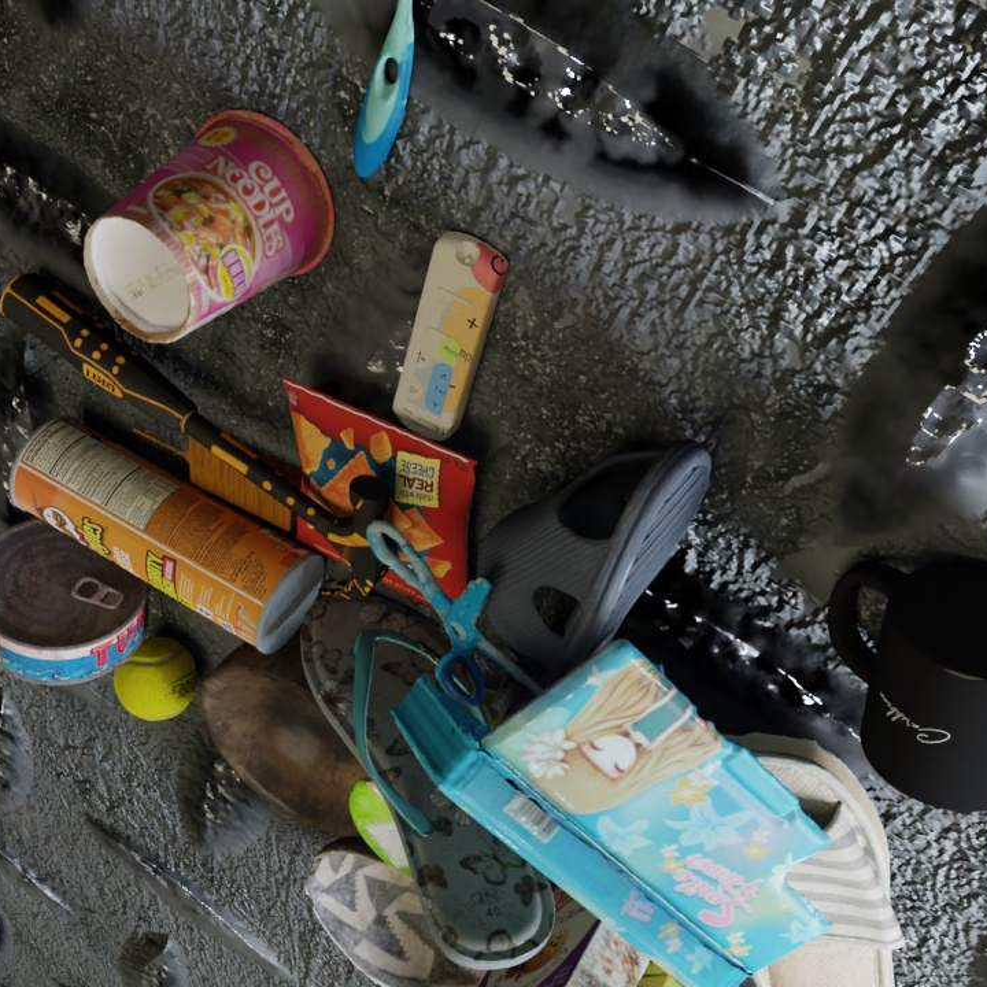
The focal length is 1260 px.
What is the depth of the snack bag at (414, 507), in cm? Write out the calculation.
Edge pixels: (285, 380), (457, 594)
True size across the view ≈ 16.5 cm
Size in pixels = √((457 − 285)² + (594 − 380)²) = 275 px
Depth = focal length × true size ÷ size in pixels = 1260 × 16.5 ÷ 275 = 75.6 cm
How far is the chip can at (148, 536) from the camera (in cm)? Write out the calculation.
Edge pixels: (23, 448), (307, 613)
True size across the view ≈ 22.5 cm
Size in pixels = √((307 − 23)² + (613 − 448)²) = 328 px
Depth = focal length × true size ÷ size in pixels = 1260 × 22.5 ÷ 328 = 86.4 cm
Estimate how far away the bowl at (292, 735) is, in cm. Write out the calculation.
Edge pixels: (240, 645), (335, 835)
True size across the view ≈ 15.3 cm
Size in pixels = √((335 − 240)² + (835 − 645)²) = 212 px
Depth = focal length × true size ÷ size in pixels = 1260 × 15.3 ÷ 212 = 90.9 cm
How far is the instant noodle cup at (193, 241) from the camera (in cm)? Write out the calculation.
Edge pixels: (89, 284), (318, 163)
True size across the view ≈ 13.5 cm
Size in pixels = √((318 − 89)² + (284 − 163)²) = 259 px
Depth = focal length × true size ÷ size in pixels = 1260 × 13.5 ÷ 259 = 65.7 cm
